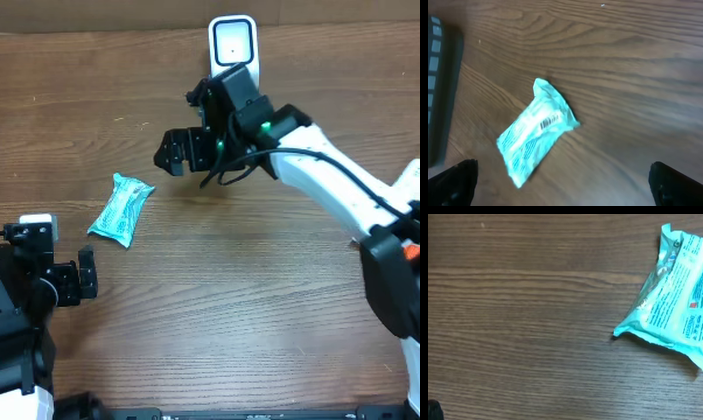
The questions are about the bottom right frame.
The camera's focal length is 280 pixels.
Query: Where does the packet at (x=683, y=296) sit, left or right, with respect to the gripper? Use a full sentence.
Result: Horizontally, the packet at (x=683, y=296) is offset from the gripper to the right.
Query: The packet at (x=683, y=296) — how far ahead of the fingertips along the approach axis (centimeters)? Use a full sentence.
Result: Along the tool axis, the packet at (x=683, y=296) sits beyond the tool tip by 14.0 centimeters.
